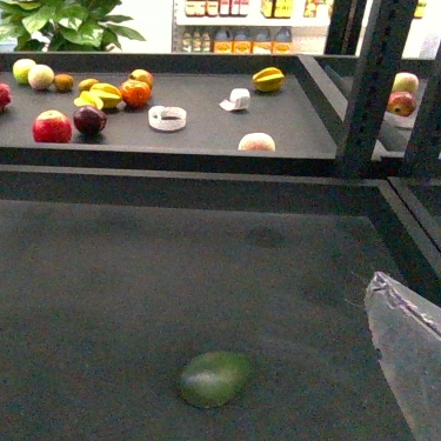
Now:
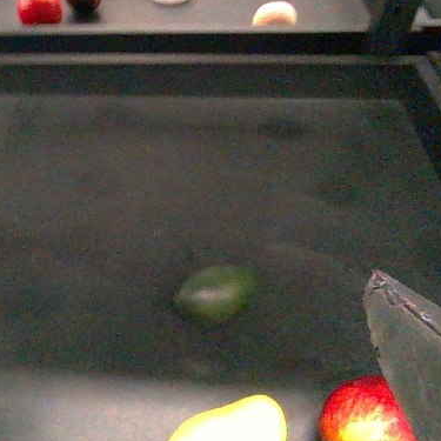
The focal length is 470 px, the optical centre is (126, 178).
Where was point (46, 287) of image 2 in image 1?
[54, 371]
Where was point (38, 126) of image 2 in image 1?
[47, 227]
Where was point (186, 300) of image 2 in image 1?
[188, 381]
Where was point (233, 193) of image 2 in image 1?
[226, 291]
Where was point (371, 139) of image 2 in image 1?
[345, 248]
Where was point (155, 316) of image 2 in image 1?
[157, 400]
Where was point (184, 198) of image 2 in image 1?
[181, 294]
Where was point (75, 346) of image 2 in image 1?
[81, 426]
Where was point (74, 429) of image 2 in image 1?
out of view
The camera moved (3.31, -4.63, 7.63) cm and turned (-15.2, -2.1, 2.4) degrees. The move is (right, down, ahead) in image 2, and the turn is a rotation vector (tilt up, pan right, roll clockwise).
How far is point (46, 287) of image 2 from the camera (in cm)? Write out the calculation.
Same point in image 1: (54, 371)
Lens distortion: small
Corrected for the turn = (54, 371) rotated by (15.2, 2.1, -2.4) degrees = (81, 238)
Disparity in y = 238 - 287 = -49 px
Pixels from centre = 238 - 178 = 60 px
Depth = (focal length * move down - pixels from centre * move ahead) / disparity = (470 * (-4.63) - 60 * 7.63) / (-49) = (-2176.1 - 457.8) / (-49) = -2633.9 / (-49) = 53.8 cm
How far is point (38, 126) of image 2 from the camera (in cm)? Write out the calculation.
Same point in image 1: (47, 227)
Lens distortion: small
Corrected for the turn = (47, 227) rotated by (15.2, 2.1, -2.4) degrees = (64, 105)
Disparity in x = 64 - 38 = 26 px
Pixels from centre = 64 - 126 = -62 px
Depth = (focal length * move right - pixels from centre * move ahead) / disparity = (470 * 3.31 - (-62) * 7.63) / 26 = (1555.7 - (-473.06)) / 26 = 2028.76 / 26 = 78.0 cm
